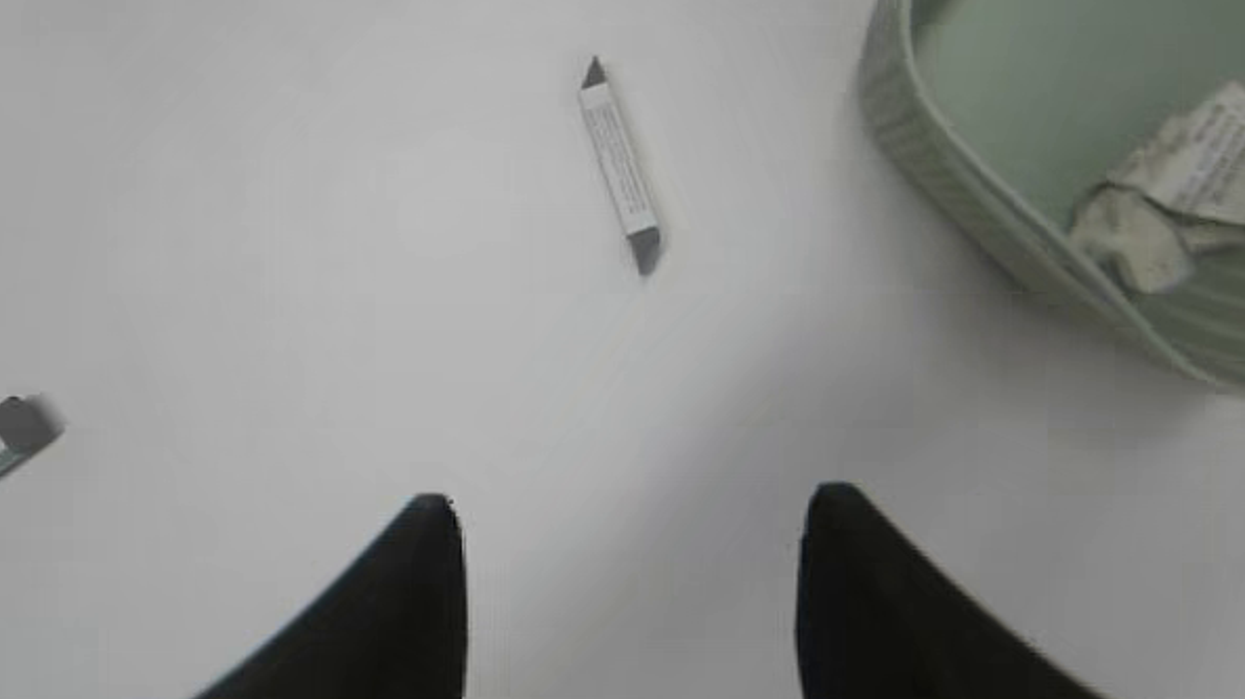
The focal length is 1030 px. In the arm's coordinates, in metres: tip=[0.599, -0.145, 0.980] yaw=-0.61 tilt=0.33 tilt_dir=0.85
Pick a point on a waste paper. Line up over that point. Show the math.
Waste paper: at (1204, 177)
Spot straight below the gripper: (602, 376)
Error right in the picture ≈ 0.171 m
Error up in the picture ≈ 0.059 m
Picture right, in the arm's axes = (cos(yaw), sin(yaw)) = (cos(-0.61), sin(-0.61)) = (0.820, -0.573)
Picture up, in the arm's axes = (-sin(yaw), cos(yaw)) = (0.573, 0.820)
Move = error right · picture right + error up · picture up = 0.171 · (0.820, -0.573) + 0.059 · (0.573, 0.820) = (0.174, -0.050) m
New position = tip + move = (0.599, -0.145) + (0.174, -0.050) = (0.773, -0.195) m
Distance to move = √(0.174² + (-0.050)²) = 0.181 m
Already lined up (within 0.02 m)? 0.181 ≥ 0.02, so no
